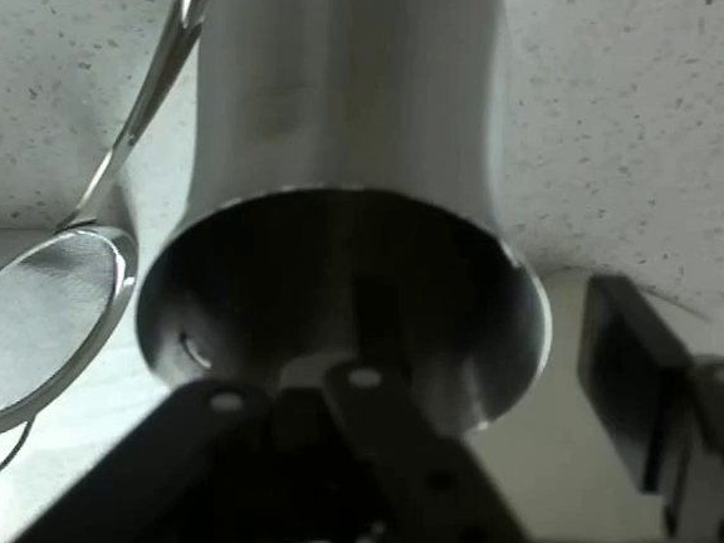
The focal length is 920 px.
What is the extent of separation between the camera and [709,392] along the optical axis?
5.01 inches

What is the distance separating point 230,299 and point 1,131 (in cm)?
18.7

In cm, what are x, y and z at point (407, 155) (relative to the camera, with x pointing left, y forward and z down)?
(-0.9, 17.4, -2.2)

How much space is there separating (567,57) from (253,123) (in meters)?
0.16

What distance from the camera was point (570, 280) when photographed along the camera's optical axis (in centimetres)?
39.2

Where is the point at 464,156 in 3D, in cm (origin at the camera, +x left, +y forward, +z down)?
(-2.0, 18.3, -2.3)

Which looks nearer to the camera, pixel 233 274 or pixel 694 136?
pixel 233 274

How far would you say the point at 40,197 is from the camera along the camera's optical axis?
366mm

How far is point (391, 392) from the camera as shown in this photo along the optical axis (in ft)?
0.41

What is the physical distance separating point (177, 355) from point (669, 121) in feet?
0.73

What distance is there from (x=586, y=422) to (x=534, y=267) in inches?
2.99

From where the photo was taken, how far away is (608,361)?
0.531 ft

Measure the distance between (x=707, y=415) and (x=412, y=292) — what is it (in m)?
0.09

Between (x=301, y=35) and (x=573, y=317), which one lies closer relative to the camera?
(x=301, y=35)

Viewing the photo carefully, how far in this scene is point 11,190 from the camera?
1.194 ft

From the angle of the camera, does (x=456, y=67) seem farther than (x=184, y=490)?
Yes

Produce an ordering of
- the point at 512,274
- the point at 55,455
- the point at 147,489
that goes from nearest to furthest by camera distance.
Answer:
the point at 147,489 → the point at 512,274 → the point at 55,455

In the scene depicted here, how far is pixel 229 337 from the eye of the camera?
0.655 feet

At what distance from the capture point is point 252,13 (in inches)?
8.79

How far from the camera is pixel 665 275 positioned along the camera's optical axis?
15.57 inches

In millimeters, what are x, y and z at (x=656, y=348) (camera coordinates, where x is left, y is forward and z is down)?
(-44, 142, 12)

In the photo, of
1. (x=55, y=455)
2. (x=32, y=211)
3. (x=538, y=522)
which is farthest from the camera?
(x=55, y=455)
